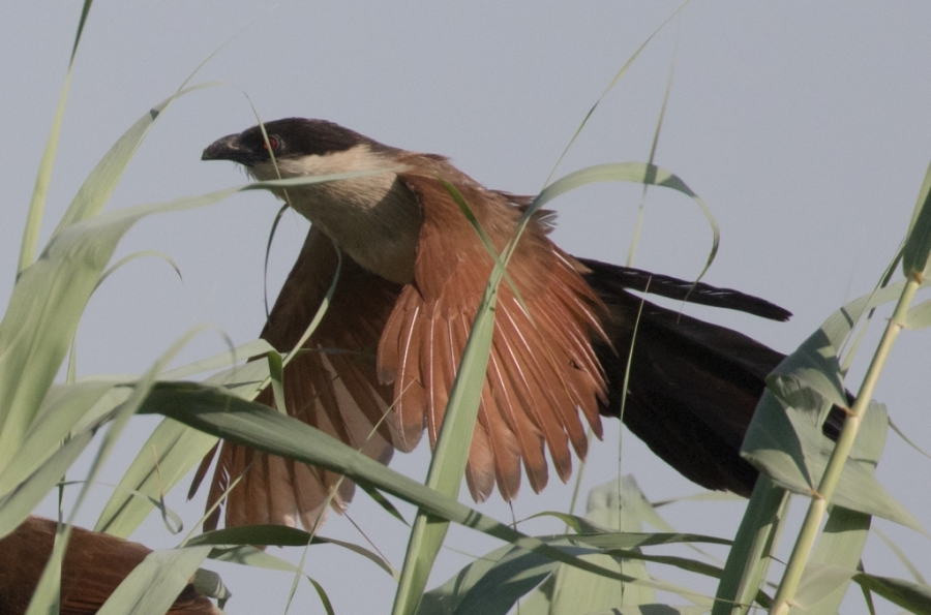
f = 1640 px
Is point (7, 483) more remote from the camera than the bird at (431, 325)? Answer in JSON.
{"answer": false}
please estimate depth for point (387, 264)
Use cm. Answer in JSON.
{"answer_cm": 95.7}
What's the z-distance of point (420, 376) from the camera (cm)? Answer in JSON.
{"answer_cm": 79.1}
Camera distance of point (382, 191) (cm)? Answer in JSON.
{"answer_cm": 96.7}
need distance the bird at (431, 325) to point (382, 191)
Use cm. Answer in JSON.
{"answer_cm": 17.7}
